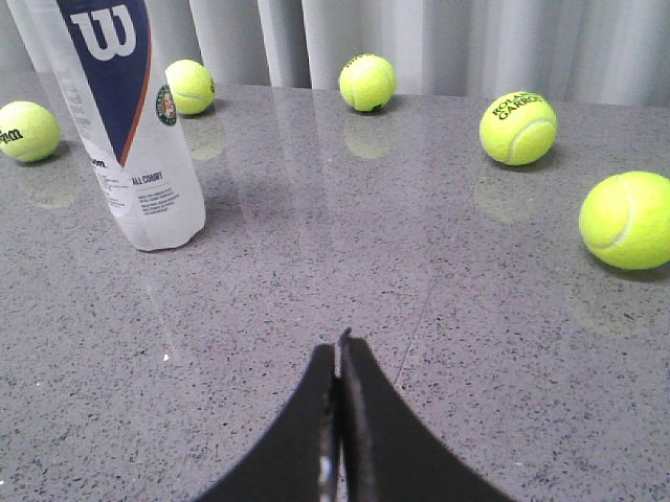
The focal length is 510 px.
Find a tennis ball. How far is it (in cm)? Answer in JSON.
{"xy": [517, 126], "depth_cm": 43.8}
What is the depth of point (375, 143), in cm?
54.7
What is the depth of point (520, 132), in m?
0.44
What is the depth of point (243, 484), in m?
0.07
